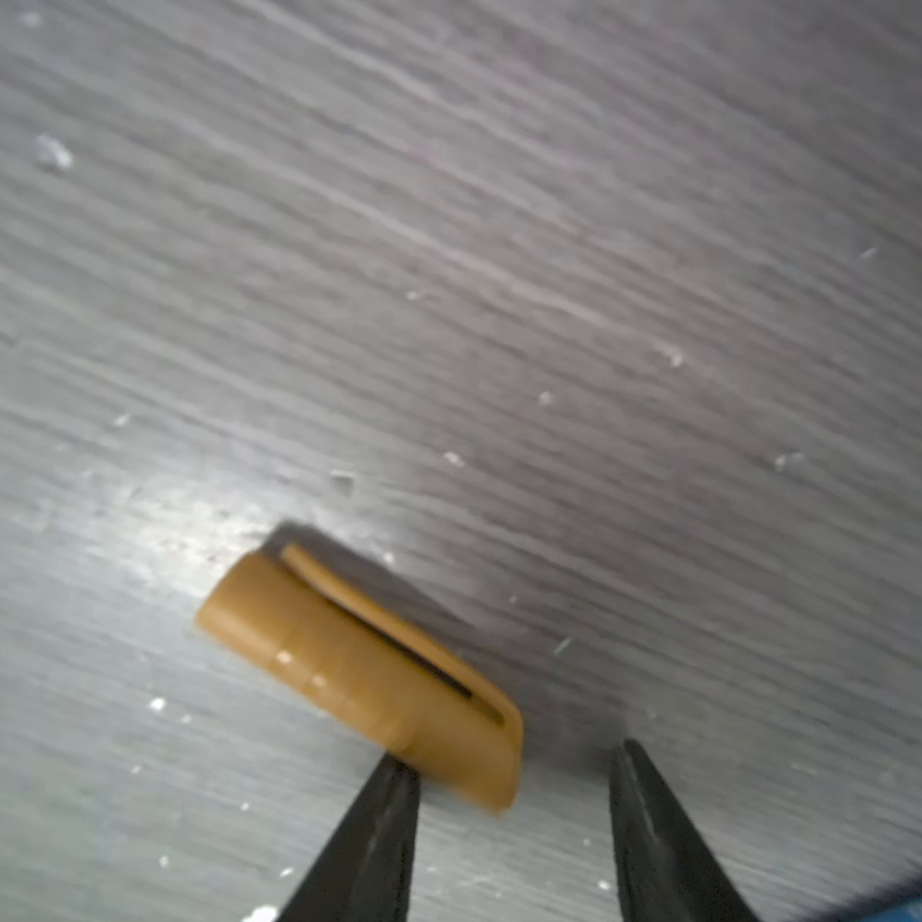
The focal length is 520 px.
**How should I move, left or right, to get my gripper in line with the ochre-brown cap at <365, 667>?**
left

